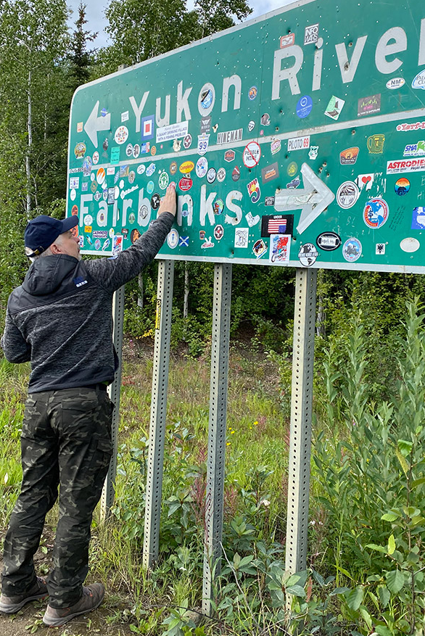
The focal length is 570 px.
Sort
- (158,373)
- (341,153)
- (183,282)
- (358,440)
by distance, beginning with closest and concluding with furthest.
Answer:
(341,153)
(358,440)
(158,373)
(183,282)

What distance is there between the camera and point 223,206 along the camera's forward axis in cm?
267

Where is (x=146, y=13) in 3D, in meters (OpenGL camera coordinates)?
(-1.65, 7.64, -14.48)

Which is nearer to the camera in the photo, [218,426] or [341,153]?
[341,153]

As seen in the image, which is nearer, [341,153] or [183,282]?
[341,153]

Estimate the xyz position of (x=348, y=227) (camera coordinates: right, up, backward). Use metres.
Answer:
(0.49, 0.33, -2.05)

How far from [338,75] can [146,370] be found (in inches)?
243

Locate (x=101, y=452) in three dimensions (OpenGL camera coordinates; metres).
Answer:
(-0.54, -0.66, -2.78)

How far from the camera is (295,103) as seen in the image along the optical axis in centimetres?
231

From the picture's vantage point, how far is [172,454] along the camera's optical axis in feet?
12.2

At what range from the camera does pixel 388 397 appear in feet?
20.1

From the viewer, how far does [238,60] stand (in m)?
2.64

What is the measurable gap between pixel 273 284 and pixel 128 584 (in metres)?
12.0

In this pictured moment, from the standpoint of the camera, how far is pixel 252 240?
250cm

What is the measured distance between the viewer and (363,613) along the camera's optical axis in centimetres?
194

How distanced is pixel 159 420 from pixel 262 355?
28.5 feet

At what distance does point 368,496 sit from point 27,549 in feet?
5.63

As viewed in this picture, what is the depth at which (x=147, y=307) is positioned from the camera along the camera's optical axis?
12.6 m

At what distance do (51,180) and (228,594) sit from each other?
58.2 ft

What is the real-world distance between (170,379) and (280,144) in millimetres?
5053

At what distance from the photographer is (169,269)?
10.5 ft

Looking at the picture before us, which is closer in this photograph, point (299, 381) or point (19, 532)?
point (299, 381)

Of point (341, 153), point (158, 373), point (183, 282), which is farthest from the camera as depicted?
point (183, 282)
